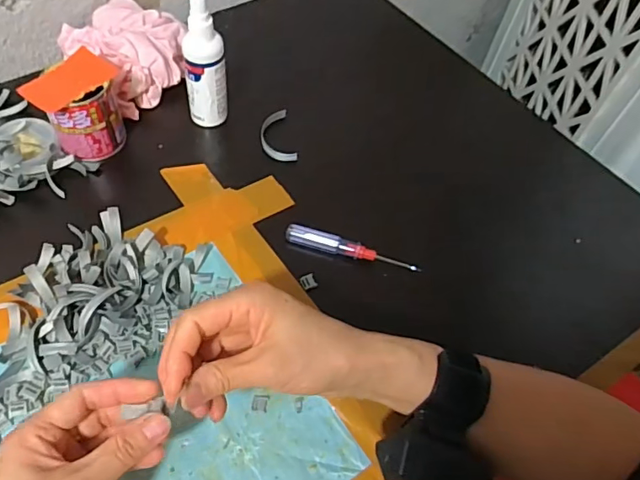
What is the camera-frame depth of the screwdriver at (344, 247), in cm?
45.2
